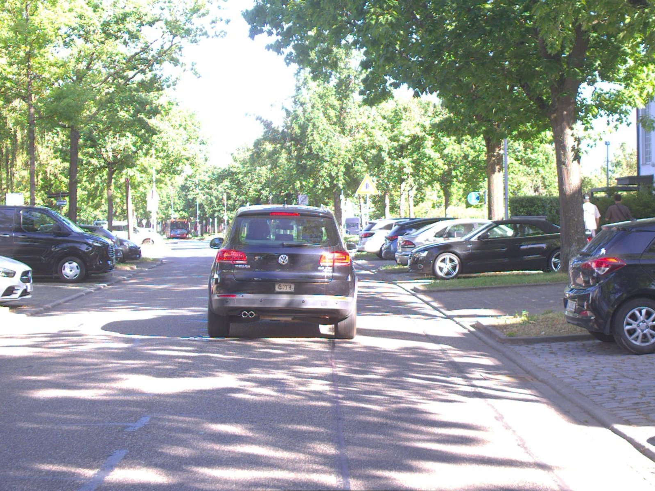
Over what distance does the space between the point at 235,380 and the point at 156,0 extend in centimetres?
3217

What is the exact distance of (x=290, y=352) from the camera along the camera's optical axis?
15.3m

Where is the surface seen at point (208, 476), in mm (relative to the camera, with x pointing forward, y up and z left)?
(8167, -1336, 692)

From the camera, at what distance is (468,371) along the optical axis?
14.3m

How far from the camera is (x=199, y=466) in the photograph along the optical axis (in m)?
8.48

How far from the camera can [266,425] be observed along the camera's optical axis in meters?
10.2

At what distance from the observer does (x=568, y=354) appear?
15.8m

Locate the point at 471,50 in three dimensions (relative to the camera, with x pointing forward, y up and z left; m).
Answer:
(29.11, 4.02, -2.99)

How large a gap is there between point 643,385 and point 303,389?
3.09 meters

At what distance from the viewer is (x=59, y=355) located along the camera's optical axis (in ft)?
50.8

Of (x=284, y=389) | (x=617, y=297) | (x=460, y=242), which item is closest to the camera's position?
(x=284, y=389)

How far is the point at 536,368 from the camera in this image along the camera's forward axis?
1465cm

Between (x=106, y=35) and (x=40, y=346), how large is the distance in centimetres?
2805

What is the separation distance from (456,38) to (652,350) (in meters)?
17.7

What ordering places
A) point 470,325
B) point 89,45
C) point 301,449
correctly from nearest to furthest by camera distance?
point 301,449 < point 470,325 < point 89,45

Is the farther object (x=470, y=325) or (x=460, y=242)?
(x=460, y=242)

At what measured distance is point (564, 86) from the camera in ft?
96.9

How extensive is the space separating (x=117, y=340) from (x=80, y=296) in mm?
11307

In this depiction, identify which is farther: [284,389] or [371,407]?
[284,389]

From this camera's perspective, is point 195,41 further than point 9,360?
Yes

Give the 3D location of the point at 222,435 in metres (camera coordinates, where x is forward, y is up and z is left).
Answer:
(9.53, -1.28, 0.71)

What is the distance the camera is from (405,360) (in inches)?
587

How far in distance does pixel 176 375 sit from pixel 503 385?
3.02 m
